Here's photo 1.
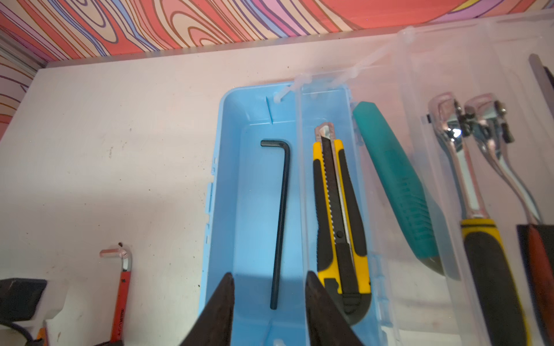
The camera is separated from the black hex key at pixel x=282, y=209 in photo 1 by 10 inches.
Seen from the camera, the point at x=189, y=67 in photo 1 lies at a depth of 15 inches.
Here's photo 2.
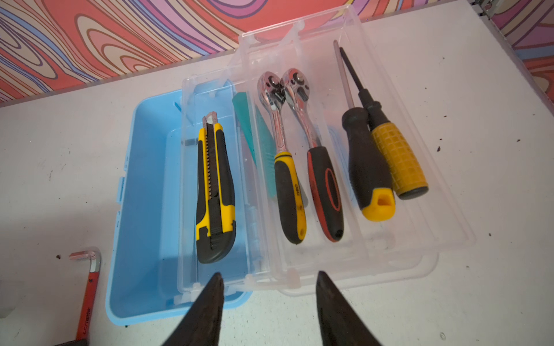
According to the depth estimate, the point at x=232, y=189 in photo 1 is 10 inches from the camera.
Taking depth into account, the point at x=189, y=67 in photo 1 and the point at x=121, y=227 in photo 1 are 12 inches apart.
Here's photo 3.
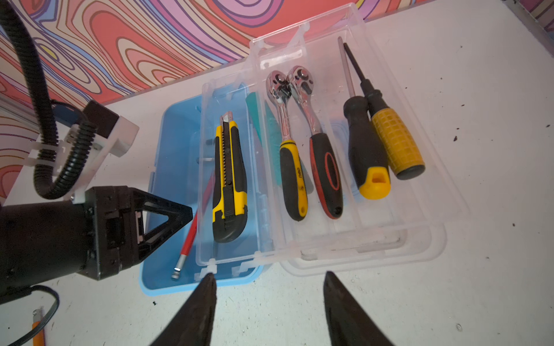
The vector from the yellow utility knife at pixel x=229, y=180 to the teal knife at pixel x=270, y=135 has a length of 3 inches.
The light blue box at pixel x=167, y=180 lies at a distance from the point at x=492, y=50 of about 20 inches.
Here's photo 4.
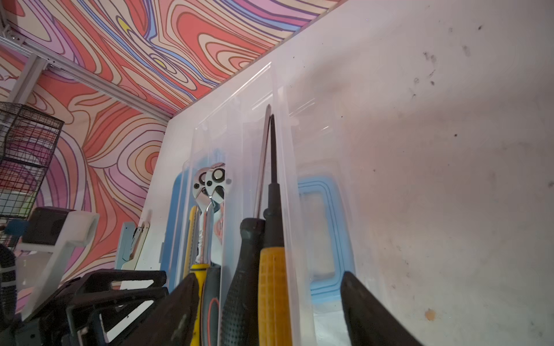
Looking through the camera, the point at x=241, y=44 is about 18 inches away.
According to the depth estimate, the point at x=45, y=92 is 23 inches from the camera.
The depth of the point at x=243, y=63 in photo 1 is 14 inches.
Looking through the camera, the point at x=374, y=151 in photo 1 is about 7 inches away.
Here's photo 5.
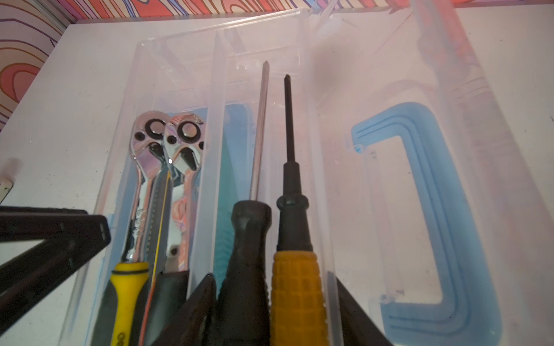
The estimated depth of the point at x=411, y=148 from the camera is 10 inches.
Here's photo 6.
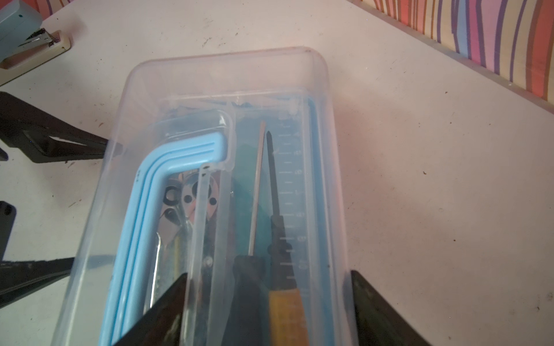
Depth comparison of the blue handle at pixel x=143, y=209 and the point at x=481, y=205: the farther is the point at x=481, y=205.
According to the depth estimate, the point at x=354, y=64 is 11 inches from the camera.
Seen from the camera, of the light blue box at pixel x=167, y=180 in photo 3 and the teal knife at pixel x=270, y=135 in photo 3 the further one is the light blue box.
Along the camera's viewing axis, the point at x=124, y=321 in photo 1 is 10 inches out.
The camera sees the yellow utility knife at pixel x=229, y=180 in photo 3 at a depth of 9 inches.
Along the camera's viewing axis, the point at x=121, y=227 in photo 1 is 12 inches out.
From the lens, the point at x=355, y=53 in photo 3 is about 8 inches away.
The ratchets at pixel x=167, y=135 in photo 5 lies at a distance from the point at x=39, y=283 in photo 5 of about 4 inches.
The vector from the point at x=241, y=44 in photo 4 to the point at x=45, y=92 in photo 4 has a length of 25 inches.
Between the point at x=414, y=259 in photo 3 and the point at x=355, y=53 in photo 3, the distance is 9 inches.
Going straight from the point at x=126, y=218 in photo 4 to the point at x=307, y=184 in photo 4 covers 29 inches.
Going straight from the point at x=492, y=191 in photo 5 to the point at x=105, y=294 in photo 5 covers 15 inches.
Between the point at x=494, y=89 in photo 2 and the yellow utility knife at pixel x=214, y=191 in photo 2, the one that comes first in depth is the yellow utility knife at pixel x=214, y=191 in photo 2.
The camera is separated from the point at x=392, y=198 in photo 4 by 7 inches.
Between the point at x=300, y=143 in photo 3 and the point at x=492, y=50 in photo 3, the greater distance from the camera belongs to the point at x=492, y=50 in photo 3.
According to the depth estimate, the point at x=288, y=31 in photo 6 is 12 inches from the camera.
